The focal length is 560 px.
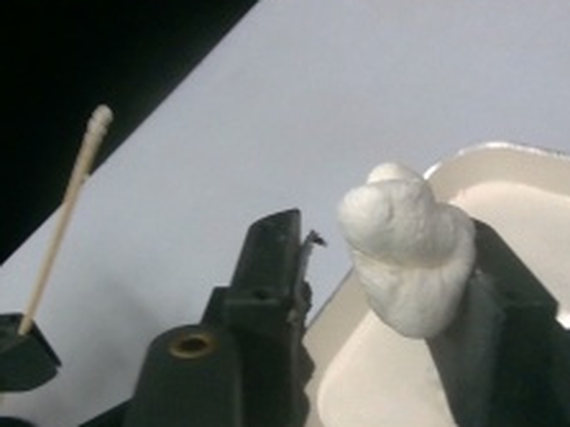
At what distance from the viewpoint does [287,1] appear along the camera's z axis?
0.508 metres

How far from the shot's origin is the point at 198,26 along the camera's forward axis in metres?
0.913

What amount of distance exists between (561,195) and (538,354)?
0.175 meters

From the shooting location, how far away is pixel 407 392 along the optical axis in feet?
0.693

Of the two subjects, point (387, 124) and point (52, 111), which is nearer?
point (387, 124)

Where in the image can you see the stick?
[70,210]

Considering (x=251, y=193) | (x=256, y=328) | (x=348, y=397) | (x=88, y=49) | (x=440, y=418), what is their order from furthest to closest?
1. (x=88, y=49)
2. (x=251, y=193)
3. (x=348, y=397)
4. (x=440, y=418)
5. (x=256, y=328)

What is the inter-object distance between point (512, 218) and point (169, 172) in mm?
268

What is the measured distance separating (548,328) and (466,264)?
0.019m

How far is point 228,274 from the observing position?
31.5cm

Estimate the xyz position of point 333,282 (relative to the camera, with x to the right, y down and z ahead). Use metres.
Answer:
(0.024, 0.034, 0.269)

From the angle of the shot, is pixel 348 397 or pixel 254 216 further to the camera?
pixel 254 216

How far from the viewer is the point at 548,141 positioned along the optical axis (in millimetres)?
252

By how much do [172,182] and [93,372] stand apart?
148mm

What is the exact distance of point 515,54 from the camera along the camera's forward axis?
302 millimetres

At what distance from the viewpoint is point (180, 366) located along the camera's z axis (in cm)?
6.6

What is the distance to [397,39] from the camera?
1.225 feet

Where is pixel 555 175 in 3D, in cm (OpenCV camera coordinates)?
(11.2, -1.6, 22.4)
